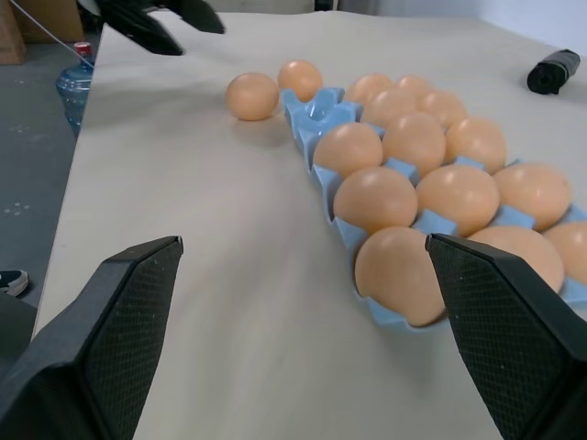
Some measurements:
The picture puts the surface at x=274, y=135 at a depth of 31.4cm.
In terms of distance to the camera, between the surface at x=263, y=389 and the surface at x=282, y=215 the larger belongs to the surface at x=282, y=215.
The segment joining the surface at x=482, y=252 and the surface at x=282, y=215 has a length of 16.1cm.
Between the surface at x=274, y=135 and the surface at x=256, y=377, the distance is 21.6cm.
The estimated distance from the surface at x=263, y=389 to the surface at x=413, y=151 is 16.6cm.
